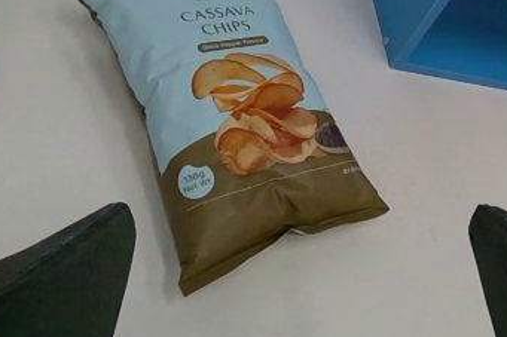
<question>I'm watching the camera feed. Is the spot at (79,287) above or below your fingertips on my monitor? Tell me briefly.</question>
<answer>The spot at (79,287) appears below the fingertips in the photo.</answer>
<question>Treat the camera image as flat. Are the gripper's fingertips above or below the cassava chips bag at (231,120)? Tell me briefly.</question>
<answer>The gripper's fingertips appear below the cassava chips bag at (231,120) in the camera image.</answer>
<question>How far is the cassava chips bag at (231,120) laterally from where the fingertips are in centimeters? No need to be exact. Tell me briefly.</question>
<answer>Estimate: 6 centimetres to the left.</answer>
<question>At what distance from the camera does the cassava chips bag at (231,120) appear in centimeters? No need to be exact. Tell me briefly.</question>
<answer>Maybe 44 centimetres.</answer>
